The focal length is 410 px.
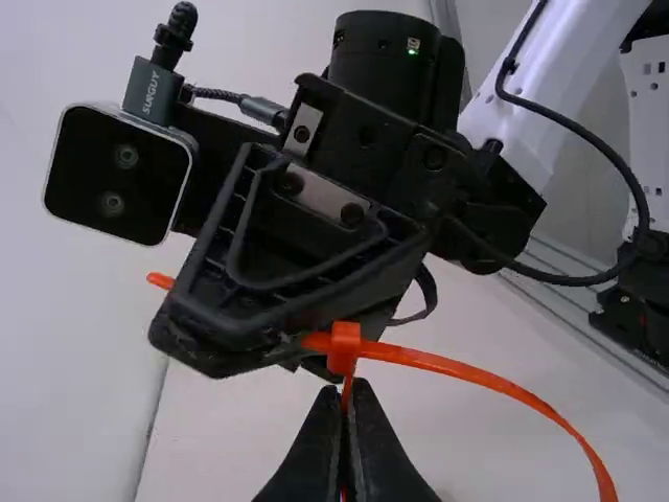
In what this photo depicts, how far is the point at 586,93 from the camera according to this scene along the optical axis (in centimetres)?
26.0

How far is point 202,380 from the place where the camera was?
78.9 cm

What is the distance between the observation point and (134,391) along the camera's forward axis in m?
0.730

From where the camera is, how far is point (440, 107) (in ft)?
0.710

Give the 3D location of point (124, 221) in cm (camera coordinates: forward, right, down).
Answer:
(15.2, -8.2, -1.3)

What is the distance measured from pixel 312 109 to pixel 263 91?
2.292 feet

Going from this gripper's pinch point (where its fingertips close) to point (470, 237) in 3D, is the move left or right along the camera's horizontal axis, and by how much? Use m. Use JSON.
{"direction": "right", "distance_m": 0.067}

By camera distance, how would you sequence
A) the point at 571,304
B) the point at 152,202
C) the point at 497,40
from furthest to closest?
the point at 497,40 > the point at 571,304 > the point at 152,202

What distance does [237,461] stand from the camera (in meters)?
0.583

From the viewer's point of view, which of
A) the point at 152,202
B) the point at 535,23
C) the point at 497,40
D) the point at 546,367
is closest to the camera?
the point at 152,202

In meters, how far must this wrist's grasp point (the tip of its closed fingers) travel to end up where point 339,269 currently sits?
0.034

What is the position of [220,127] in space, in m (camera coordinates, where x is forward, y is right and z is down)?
(0.163, -0.049, -0.051)

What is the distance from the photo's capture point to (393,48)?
0.194 metres

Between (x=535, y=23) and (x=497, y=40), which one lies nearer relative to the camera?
(x=535, y=23)

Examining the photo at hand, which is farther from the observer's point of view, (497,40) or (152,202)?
(497,40)

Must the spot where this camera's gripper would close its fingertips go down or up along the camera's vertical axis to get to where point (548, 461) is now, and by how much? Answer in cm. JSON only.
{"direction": "down", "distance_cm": 19.2}

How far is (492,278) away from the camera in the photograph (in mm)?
773

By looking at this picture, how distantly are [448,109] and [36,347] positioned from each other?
1.991ft

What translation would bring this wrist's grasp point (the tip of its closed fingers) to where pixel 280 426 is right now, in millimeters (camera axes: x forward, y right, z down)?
(523, -96, 225)

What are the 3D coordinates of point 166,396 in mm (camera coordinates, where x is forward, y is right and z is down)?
(779, -340, 273)

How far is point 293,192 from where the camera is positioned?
0.131 metres

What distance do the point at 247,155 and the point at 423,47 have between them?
12.4 cm

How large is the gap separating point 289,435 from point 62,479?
0.284m

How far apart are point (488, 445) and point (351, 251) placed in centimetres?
46.5

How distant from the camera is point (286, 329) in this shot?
0.092 metres

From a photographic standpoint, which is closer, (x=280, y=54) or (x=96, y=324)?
(x=96, y=324)

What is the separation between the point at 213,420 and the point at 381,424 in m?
0.691
